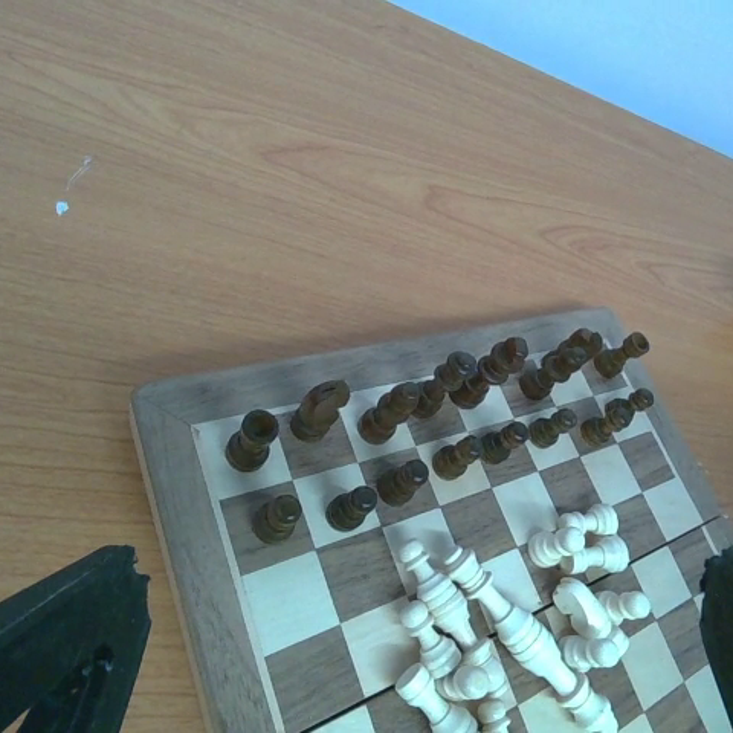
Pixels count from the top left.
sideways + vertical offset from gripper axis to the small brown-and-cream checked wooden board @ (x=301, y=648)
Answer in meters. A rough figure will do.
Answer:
0.05 meters to the left, 0.12 meters down
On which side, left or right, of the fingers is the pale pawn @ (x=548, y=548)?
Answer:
right
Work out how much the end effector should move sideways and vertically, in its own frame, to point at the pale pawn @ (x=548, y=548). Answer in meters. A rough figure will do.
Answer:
0.06 meters to the right, 0.12 meters down
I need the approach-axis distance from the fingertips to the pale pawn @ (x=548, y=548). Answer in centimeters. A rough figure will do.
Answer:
14 centimeters
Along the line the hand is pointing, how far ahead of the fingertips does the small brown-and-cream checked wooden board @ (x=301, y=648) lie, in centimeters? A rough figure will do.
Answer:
8 centimeters
